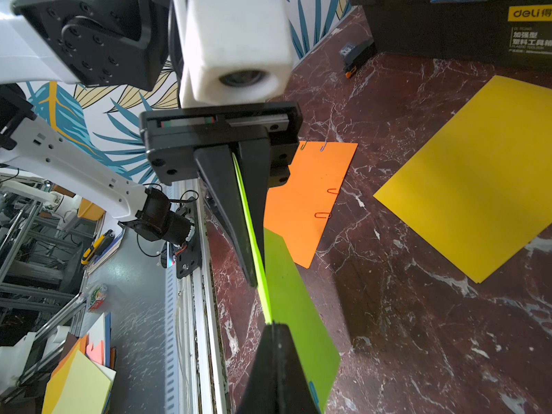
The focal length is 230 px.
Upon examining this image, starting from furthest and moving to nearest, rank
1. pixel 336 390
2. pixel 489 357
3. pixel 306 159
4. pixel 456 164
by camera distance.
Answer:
1. pixel 306 159
2. pixel 456 164
3. pixel 336 390
4. pixel 489 357

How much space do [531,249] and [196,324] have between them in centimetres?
47.7

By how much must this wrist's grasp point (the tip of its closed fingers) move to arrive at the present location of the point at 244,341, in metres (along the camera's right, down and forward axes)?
(-0.050, 0.148, 0.273)

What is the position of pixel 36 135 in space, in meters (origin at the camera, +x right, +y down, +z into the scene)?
(-0.317, -0.089, 0.303)

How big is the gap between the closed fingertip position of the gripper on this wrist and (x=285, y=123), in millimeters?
120

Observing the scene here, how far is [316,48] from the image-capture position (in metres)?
0.581

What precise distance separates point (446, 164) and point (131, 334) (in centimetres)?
67.8

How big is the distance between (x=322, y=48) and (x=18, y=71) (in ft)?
1.836

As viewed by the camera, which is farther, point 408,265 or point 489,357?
point 408,265

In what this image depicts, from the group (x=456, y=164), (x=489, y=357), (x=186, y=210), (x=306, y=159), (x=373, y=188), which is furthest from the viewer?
(x=186, y=210)

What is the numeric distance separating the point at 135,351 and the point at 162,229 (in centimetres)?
25.4

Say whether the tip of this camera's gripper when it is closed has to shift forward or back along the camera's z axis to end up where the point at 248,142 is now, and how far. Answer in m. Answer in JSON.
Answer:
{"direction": "forward", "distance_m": 0.042}

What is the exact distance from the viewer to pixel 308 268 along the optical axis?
354mm

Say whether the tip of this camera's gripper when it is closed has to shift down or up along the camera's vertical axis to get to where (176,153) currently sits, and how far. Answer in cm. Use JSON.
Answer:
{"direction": "up", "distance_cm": 7.8}

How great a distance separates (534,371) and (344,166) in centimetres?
28.7

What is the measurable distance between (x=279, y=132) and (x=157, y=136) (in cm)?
7.9

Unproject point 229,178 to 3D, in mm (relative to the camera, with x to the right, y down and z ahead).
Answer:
(-26, -15, 133)

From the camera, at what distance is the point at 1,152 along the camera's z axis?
0.282 meters

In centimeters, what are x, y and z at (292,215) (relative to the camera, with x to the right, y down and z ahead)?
(2.8, 1.4, 41.1)

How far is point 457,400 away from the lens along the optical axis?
0.216 m

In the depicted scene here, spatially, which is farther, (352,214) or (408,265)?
(352,214)

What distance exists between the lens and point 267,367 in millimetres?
71

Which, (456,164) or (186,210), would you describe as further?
(186,210)

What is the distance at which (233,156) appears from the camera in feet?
0.442

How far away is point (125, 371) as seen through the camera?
49.4 centimetres

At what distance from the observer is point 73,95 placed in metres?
0.569

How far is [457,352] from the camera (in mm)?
228
